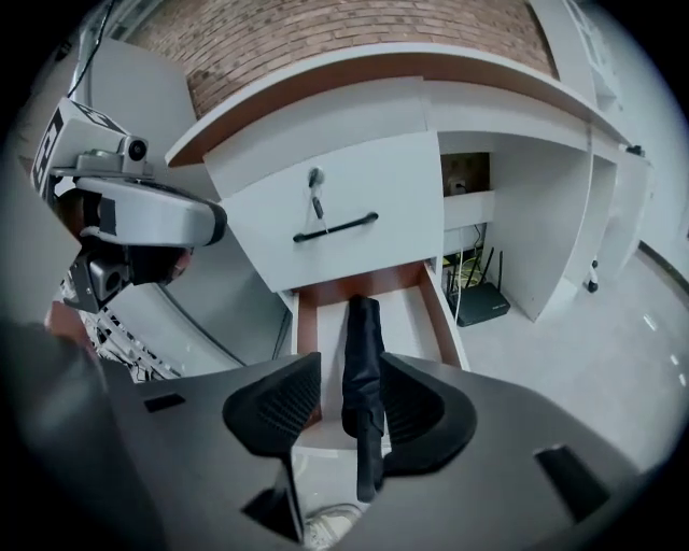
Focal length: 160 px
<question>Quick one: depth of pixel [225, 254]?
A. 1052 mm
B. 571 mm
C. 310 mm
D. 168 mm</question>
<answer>B</answer>
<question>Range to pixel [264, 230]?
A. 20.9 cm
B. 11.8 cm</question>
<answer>A</answer>
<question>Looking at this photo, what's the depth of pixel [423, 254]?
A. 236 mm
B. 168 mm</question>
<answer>A</answer>
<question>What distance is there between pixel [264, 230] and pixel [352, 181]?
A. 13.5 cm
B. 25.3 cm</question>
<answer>A</answer>
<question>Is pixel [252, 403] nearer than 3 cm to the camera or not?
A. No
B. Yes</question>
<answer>A</answer>
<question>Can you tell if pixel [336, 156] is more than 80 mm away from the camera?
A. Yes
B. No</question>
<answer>A</answer>
